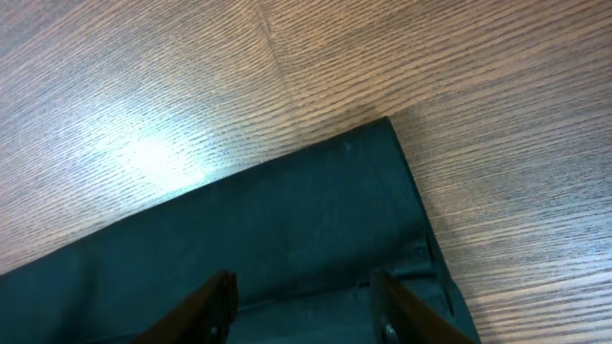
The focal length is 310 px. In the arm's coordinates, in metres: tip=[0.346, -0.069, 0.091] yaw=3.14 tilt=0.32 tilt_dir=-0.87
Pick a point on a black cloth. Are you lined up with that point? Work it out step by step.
Black cloth: at (311, 220)
Spot straight below the gripper: (337, 201)
Gap right in the picture ≈ -0.017 m
Gap up in the picture ≈ -0.014 m
Picture right, in the arm's axes = (cos(yaw), sin(yaw)) = (cos(3.14), sin(3.14)) = (-1.000, 0.002)
Picture up, in the arm's axes = (-sin(yaw), cos(yaw)) = (-0.002, -1.000)
Move = gap right × picture right + gap up × picture up = -0.017 × (-1.000, 0.002) + (-0.014) × (-0.002, -1.000) = (0.017, 0.014) m
New position = tip + move = (0.346, -0.069) + (0.017, 0.014) = (0.363, -0.055) m
Distance to move = √(0.017² + 0.014²) = 0.022 m
Lined up (within 0.02 m)? 0.022 ≥ 0.02, so no
